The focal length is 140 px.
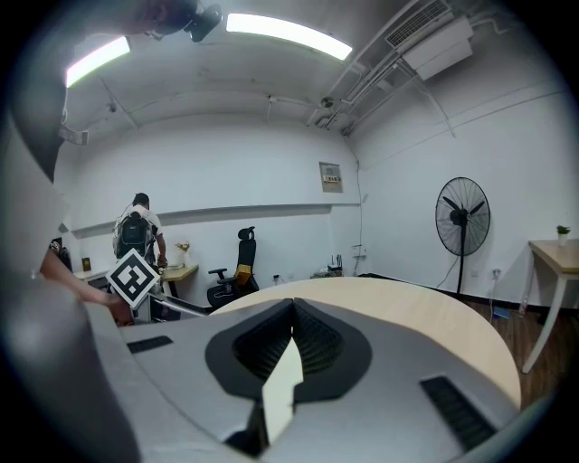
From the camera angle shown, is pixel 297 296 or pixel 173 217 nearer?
pixel 297 296

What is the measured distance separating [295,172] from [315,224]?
0.892 meters

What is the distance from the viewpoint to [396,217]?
1.799 meters

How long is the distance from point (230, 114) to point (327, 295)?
2663mm

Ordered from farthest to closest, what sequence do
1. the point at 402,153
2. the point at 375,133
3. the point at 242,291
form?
1. the point at 375,133
2. the point at 402,153
3. the point at 242,291

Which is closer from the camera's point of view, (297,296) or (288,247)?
(297,296)

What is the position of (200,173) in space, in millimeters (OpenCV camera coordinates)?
(-1238, -791, 1546)

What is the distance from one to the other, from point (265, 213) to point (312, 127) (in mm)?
1837

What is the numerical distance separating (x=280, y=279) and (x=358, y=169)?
8.196 feet

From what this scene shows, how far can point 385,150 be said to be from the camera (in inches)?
70.27

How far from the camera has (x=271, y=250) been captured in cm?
196.5

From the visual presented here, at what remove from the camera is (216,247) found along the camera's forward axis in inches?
67.14

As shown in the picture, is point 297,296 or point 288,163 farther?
point 288,163

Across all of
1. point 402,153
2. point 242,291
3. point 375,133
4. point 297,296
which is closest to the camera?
point 297,296

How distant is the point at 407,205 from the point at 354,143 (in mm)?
1663

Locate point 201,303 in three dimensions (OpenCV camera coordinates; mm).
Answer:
(-1300, 1020, 1600)

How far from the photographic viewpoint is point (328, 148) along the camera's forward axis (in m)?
2.227

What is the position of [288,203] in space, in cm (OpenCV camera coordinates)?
(-6.4, -40.8, 195.2)

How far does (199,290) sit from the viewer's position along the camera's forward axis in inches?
63.08

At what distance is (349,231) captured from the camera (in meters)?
2.360

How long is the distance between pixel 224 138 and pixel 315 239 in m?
2.085

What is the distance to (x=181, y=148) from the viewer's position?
143.2 cm

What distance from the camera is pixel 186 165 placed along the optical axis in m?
1.477
